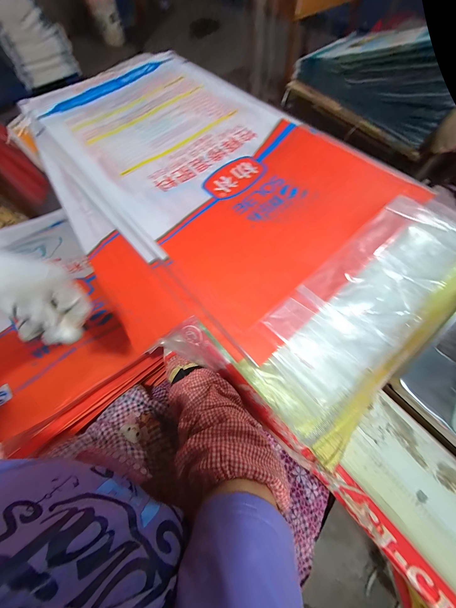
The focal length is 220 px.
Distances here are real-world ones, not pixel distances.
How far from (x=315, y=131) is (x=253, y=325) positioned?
1.649 feet

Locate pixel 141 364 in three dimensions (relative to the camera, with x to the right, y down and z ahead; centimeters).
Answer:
(-17.7, 12.5, 44.9)

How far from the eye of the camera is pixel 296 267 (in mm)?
356

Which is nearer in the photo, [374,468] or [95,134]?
[374,468]

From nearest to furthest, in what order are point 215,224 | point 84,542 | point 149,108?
point 84,542, point 215,224, point 149,108

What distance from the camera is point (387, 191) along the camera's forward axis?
414 millimetres

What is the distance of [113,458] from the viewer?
0.302 meters

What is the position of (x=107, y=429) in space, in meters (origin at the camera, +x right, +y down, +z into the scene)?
(-0.191, 0.199, 0.347)

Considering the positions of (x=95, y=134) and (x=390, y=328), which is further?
(x=95, y=134)

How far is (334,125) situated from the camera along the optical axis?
1.319m

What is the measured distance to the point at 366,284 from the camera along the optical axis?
0.344 meters

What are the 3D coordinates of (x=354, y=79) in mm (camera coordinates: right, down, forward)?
(683, -1211, 1181)

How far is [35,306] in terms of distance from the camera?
212mm

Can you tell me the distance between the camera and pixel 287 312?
0.323m

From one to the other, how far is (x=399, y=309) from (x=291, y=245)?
191 mm

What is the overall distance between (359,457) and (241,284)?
28.2 cm

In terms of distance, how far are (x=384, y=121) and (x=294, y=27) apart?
2.782 ft

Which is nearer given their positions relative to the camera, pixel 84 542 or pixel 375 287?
pixel 84 542

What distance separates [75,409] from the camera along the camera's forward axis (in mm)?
391

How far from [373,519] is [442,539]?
73mm

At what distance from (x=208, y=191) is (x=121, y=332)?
342 mm

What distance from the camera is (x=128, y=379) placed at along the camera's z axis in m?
0.434

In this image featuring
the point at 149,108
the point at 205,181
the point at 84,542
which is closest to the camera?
the point at 84,542
